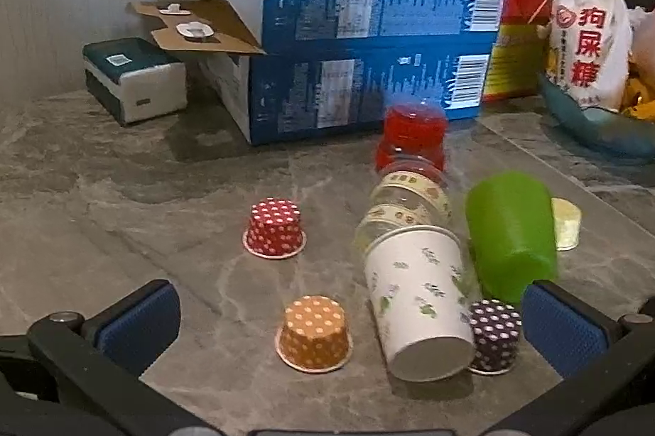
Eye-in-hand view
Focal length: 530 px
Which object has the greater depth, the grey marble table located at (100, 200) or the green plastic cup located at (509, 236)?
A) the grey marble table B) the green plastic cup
A)
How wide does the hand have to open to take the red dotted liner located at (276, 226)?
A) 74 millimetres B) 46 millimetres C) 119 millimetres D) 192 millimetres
B)
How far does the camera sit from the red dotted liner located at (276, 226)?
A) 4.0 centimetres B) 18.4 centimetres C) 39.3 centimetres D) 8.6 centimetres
C)
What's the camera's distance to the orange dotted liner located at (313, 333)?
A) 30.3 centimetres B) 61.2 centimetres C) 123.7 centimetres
A)
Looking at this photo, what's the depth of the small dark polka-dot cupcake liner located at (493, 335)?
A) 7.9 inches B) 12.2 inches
B)
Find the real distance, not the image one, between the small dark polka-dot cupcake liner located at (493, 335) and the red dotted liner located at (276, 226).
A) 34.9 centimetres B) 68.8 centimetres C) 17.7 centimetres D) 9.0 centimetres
C)
